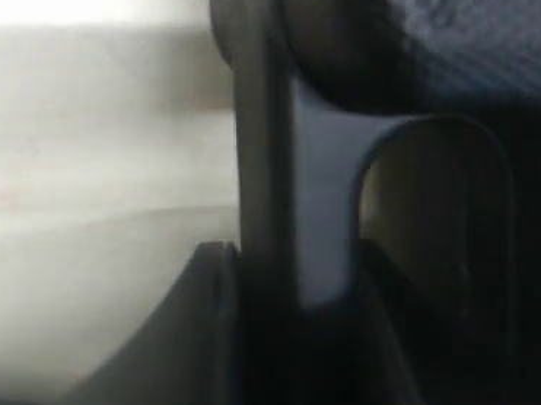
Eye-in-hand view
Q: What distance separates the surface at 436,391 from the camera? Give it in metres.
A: 0.071 metres
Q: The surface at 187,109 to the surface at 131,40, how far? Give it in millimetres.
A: 19 millimetres
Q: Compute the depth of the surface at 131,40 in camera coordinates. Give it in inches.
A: 5.8 inches
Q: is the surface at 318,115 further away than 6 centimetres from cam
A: yes
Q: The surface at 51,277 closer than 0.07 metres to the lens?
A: no
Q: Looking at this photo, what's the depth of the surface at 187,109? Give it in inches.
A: 6.0 inches
